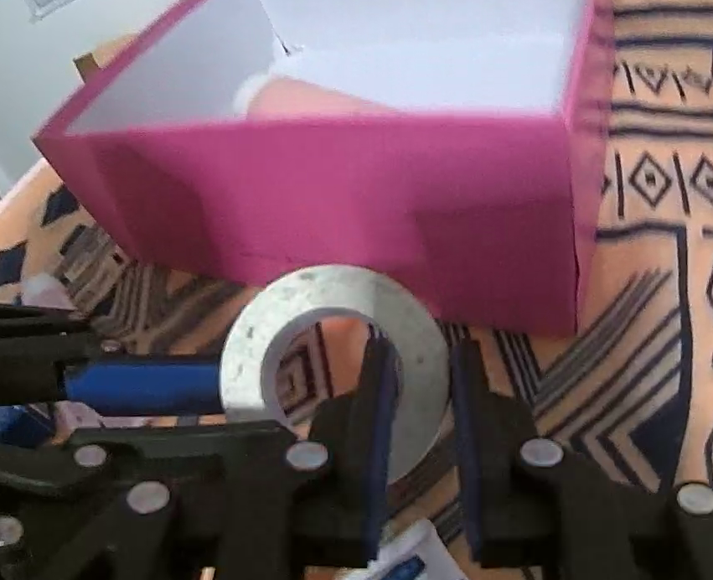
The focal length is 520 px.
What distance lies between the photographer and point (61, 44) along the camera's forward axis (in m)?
0.647

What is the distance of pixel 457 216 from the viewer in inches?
6.12

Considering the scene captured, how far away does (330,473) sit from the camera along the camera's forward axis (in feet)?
0.260

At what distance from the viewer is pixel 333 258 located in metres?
0.207

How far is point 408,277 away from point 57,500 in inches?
5.81

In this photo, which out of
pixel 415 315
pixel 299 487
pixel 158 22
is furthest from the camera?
pixel 158 22

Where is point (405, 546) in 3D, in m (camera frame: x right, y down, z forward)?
(0.014, 0.087, 0.158)

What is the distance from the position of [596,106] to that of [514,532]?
0.534 ft

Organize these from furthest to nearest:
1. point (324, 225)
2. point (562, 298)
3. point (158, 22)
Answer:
point (158, 22)
point (324, 225)
point (562, 298)

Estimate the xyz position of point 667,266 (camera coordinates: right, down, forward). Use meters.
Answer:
(0.129, -0.007, 0.188)

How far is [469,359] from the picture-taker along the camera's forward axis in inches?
4.31

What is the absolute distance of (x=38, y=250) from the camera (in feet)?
1.253

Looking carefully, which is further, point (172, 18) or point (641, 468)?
point (172, 18)

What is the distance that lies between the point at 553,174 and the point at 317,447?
9.0 cm

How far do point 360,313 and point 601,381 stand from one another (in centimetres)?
10.1

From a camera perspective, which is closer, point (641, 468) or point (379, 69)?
point (641, 468)

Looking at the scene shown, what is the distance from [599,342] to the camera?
0.182 meters

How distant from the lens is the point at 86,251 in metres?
0.351

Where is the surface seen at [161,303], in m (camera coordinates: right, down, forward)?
(-0.113, 0.010, 0.285)

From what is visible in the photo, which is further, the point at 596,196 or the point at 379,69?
the point at 379,69

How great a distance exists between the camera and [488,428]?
88mm

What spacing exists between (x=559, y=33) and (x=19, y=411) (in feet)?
1.351

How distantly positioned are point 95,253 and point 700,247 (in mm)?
375
